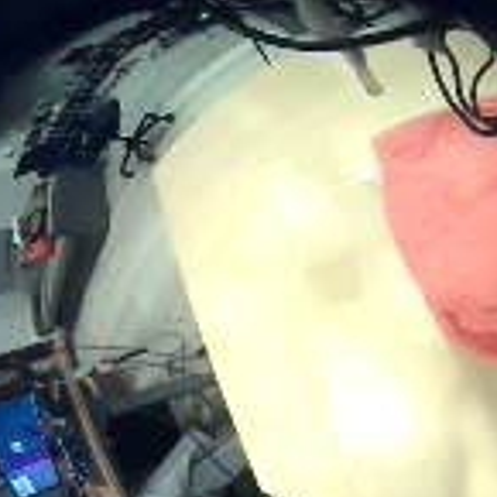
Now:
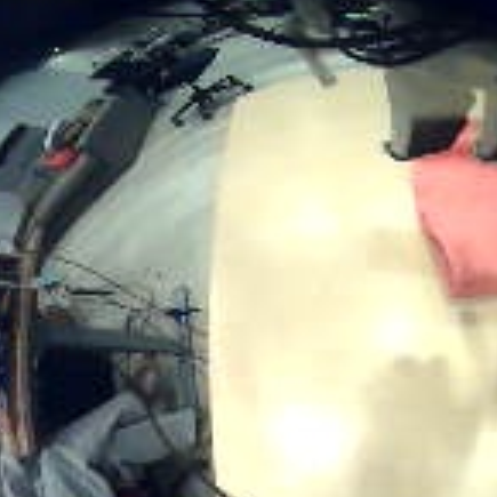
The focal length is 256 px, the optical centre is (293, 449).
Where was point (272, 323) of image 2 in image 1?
[260, 377]
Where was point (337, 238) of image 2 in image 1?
[278, 293]
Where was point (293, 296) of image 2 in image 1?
[266, 352]
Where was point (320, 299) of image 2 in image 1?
[285, 350]
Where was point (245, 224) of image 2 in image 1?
[212, 301]
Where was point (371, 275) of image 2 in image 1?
[313, 317]
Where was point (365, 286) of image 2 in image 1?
[311, 328]
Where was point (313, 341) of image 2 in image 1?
[291, 383]
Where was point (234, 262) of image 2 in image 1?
[218, 335]
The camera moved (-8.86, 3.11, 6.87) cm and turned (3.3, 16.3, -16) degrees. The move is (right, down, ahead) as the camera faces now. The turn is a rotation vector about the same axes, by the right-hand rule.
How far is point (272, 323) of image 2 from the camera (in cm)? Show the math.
In image 1: (260, 377)
Lens distortion: too large to triangulate
Depth by eye ≈ 24.9 cm
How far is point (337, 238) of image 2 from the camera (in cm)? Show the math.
In image 1: (278, 293)
Lens distortion: too large to triangulate
Depth by eye ≈ 20.4 cm
